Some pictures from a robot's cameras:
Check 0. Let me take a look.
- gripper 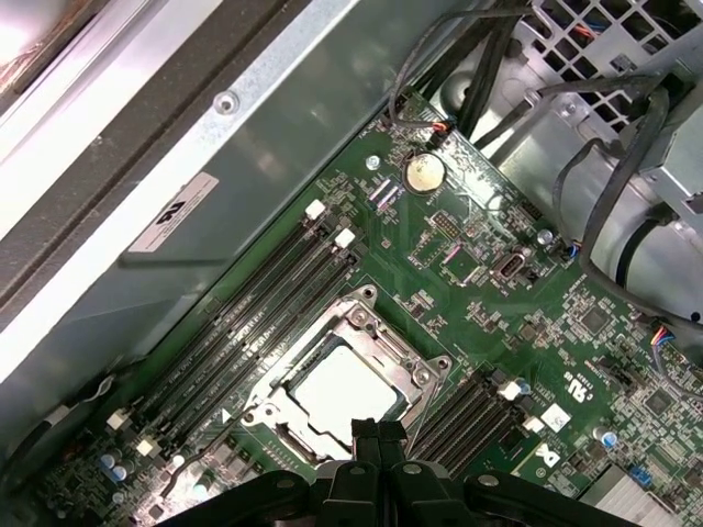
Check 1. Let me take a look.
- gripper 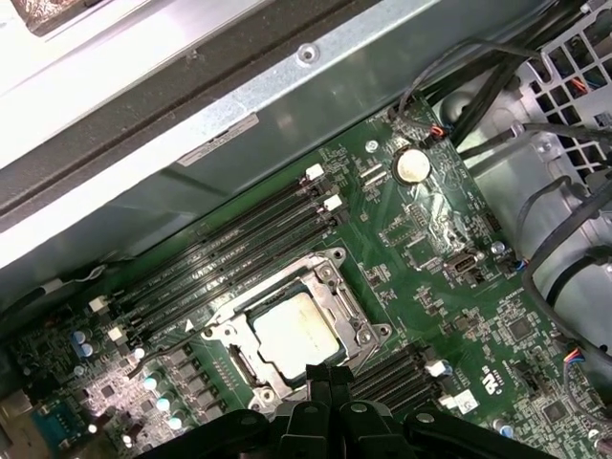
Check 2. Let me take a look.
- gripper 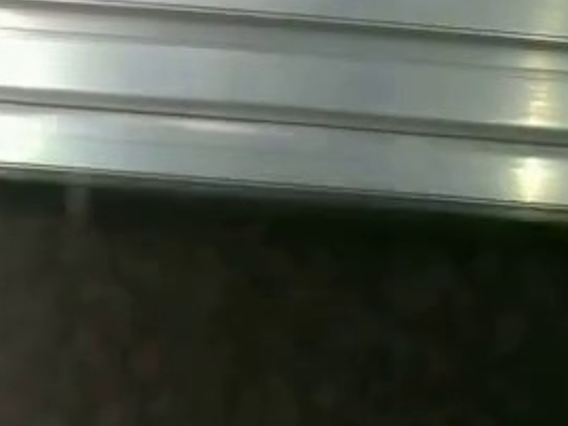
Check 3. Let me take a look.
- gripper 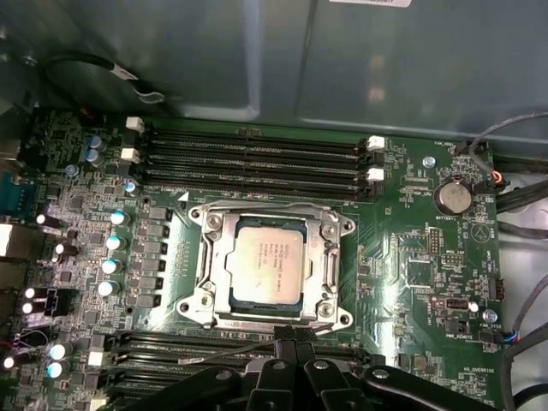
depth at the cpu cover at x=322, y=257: 7.8 inches
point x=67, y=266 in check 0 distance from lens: 3.3 inches
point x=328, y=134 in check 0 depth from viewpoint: 7.6 inches
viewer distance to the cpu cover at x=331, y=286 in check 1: 9.1 inches
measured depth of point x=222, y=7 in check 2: 7.7 inches
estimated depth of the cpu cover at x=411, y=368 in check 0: 9.1 inches
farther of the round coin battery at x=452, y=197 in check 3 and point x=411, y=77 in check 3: The round coin battery at x=452, y=197 in check 3
